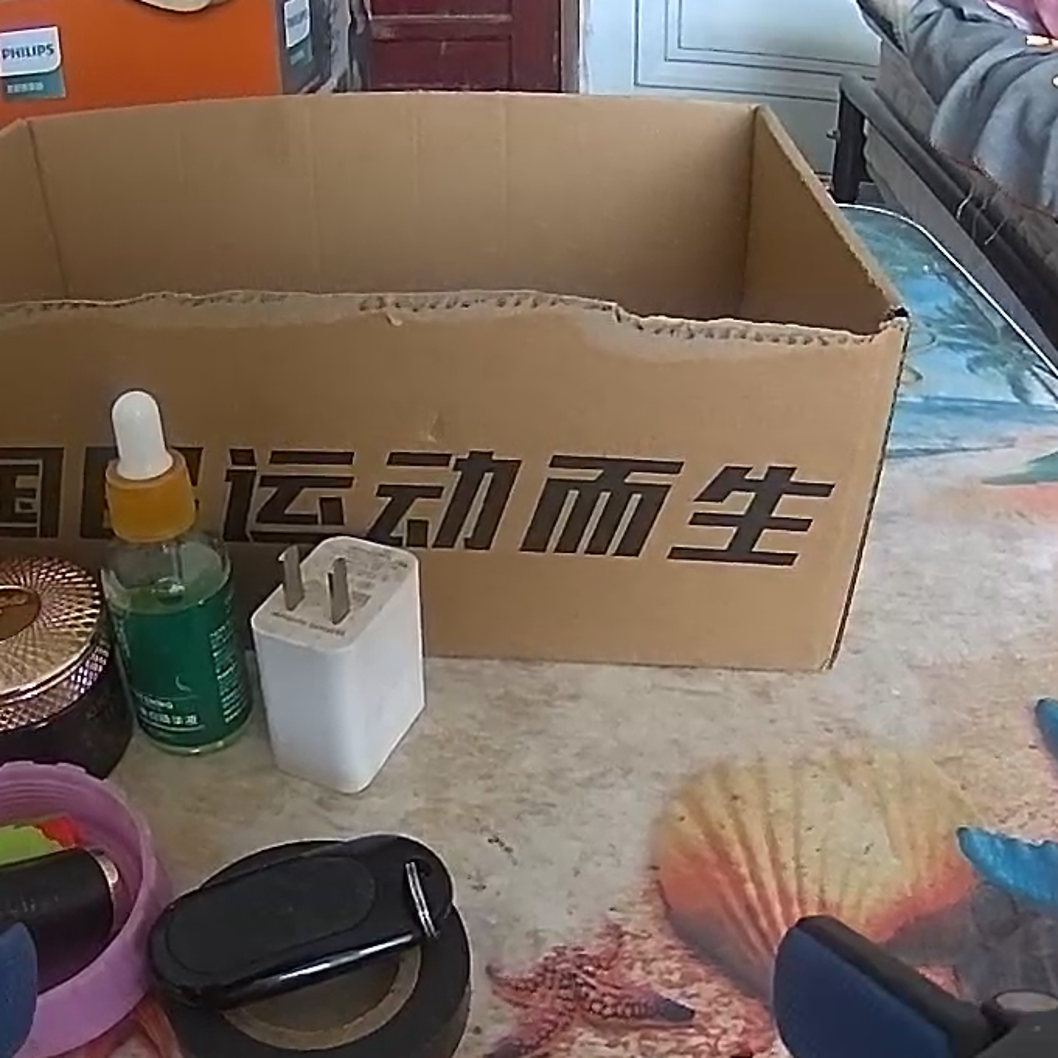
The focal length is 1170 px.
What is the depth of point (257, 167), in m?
0.46
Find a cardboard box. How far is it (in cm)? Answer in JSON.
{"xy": [588, 354], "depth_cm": 26.5}
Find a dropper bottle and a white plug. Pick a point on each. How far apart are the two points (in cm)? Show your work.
Dropper bottle: pixel (165, 578), depth ≈ 28.1 cm
White plug: pixel (337, 636), depth ≈ 27.4 cm
Difference across the image ≈ 4.5 cm
Depth difference = 28.1 - 27.4 = 0.7 cm
Distance = √(difference across the image² + depth difference²) = √(4.5² + 0.7²) = 4.6 cm
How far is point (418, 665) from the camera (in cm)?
30.9
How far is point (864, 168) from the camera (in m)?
1.40
